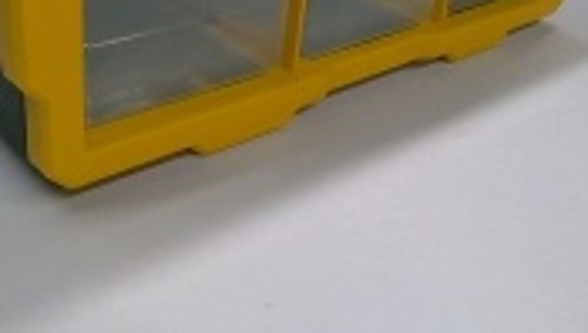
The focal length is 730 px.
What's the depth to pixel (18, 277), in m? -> Approximately 0.254 m
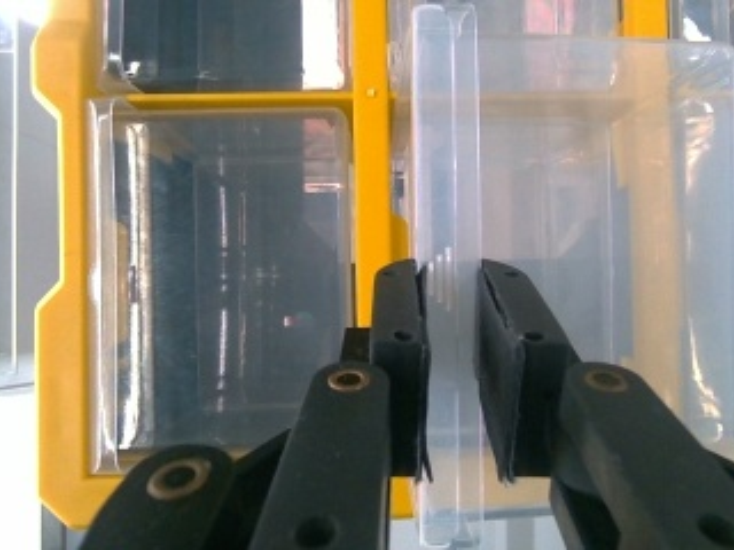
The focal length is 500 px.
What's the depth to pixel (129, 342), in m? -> Approximately 0.163 m
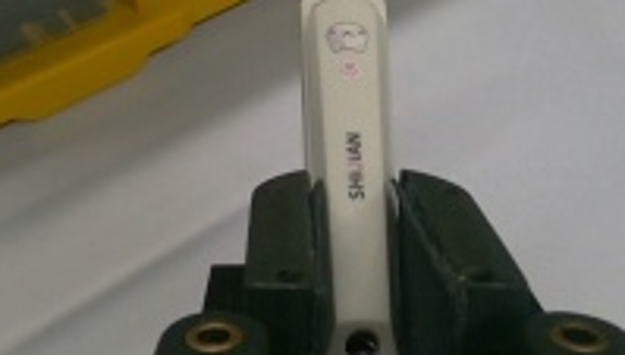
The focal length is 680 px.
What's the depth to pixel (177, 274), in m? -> Approximately 0.250 m
